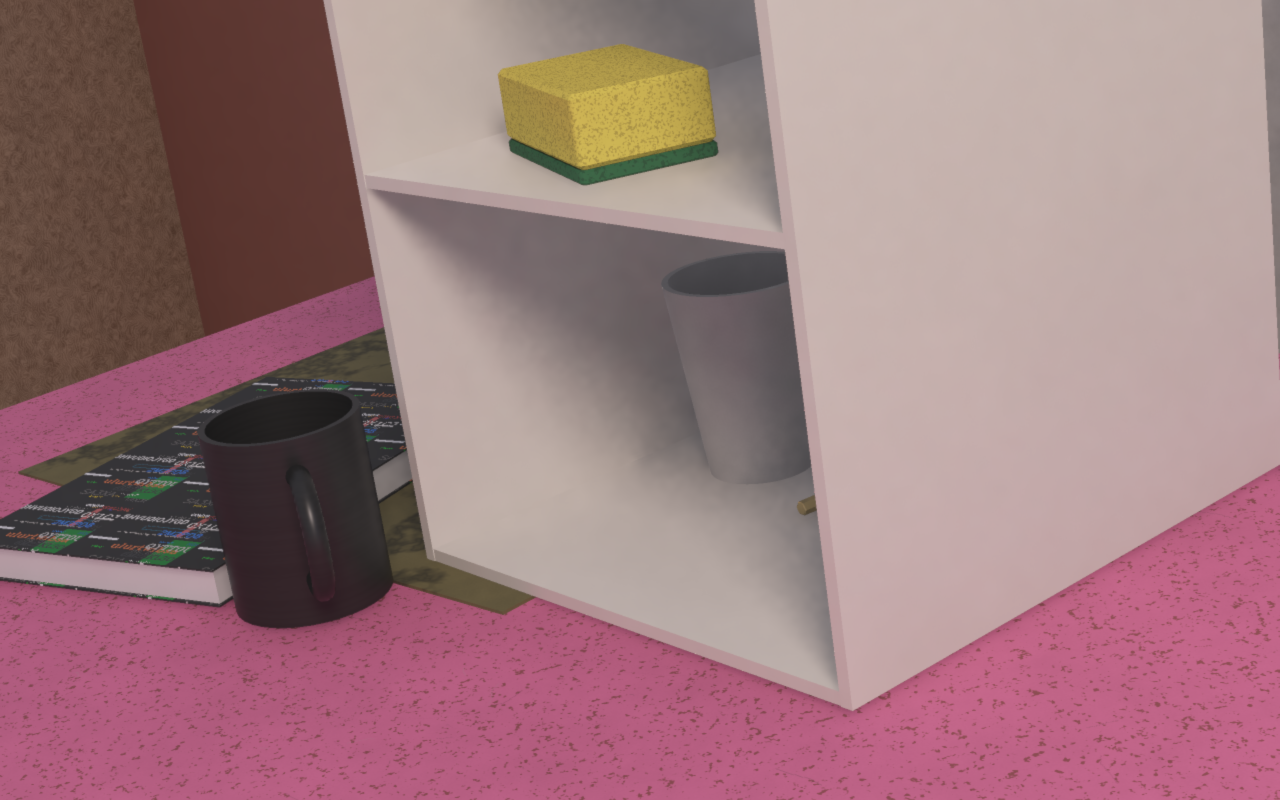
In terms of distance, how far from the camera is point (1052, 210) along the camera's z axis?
826 mm

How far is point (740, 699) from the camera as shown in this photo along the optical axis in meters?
0.820

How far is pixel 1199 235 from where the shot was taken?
891mm

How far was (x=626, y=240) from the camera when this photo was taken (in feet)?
3.393

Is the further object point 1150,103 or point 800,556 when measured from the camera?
point 800,556

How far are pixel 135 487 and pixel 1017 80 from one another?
511 mm

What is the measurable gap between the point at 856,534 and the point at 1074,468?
12.4 cm

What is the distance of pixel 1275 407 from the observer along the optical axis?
94.8cm

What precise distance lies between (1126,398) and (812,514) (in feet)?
0.514

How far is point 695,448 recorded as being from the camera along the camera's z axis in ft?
3.490

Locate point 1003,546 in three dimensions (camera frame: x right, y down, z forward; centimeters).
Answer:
(14.0, 5.6, 83.8)

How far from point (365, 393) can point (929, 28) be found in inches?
19.80

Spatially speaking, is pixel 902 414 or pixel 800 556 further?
pixel 800 556

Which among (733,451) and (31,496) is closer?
(733,451)

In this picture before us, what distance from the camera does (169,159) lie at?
3018 mm

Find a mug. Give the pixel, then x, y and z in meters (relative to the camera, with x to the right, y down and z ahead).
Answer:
(296,507), at (-0.141, 0.044, 0.894)

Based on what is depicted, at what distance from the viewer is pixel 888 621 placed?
0.800m

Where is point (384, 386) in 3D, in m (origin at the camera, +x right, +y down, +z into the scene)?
(-0.140, -0.007, 1.189)
